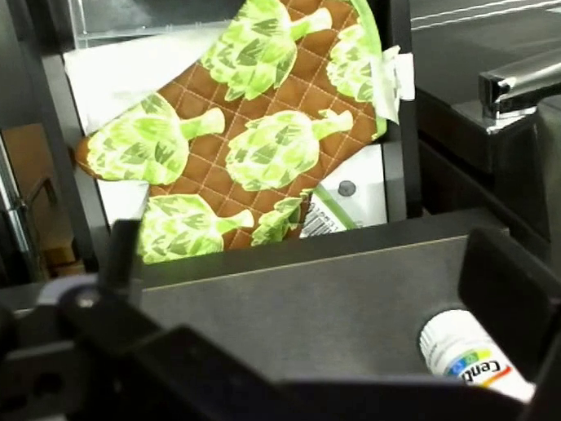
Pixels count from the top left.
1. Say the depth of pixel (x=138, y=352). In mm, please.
91
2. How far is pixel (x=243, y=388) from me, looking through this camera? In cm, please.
8.6
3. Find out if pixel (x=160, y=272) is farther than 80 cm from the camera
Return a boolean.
false
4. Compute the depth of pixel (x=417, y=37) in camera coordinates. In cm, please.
54.1
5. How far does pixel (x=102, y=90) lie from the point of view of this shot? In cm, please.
46.9
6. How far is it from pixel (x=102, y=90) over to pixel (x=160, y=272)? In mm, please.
156
